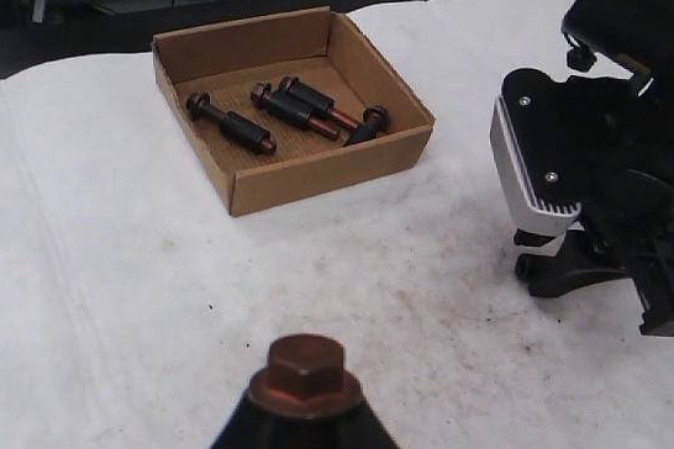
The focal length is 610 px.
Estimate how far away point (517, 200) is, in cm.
28.5
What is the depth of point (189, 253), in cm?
38.2
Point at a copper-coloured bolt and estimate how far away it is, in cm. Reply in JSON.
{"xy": [305, 369], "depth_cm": 10.0}
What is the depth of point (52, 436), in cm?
30.4
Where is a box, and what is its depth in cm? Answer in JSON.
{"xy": [328, 172], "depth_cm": 41.0}
